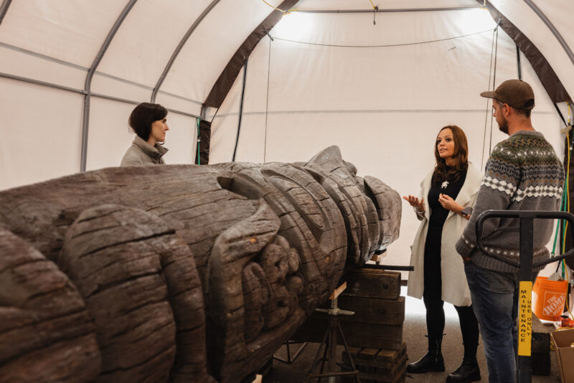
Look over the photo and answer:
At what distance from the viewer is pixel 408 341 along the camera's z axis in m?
4.07

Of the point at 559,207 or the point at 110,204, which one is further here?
the point at 559,207

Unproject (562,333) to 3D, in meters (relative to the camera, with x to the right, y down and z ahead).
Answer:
(1.93, 0.99, 3.24)

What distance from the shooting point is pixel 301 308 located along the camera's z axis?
5.63 feet

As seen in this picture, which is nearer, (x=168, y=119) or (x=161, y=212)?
(x=161, y=212)

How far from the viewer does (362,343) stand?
9.39 ft

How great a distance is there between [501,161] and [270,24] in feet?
15.7

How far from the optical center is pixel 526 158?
6.75 ft

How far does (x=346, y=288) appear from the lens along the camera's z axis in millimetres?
2854

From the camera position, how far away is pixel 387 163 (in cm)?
589

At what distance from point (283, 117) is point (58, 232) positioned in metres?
5.32

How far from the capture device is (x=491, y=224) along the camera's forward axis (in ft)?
6.91

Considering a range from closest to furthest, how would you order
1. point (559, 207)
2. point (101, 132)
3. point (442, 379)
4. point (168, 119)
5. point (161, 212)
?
point (161, 212), point (559, 207), point (442, 379), point (101, 132), point (168, 119)

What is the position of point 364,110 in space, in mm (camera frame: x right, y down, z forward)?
(997, -1053, 6004)

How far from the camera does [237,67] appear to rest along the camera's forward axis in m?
6.34

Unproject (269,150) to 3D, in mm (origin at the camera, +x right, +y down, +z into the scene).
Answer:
(-236, -545, 6242)

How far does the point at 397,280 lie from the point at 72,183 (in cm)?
206

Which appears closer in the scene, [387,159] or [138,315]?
[138,315]

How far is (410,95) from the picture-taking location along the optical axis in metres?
5.89

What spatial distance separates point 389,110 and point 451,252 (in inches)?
126

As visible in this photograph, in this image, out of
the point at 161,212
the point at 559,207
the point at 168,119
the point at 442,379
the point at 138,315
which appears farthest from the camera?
the point at 168,119

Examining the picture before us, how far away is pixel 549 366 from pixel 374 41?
4.23 meters

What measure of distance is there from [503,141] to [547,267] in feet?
12.5
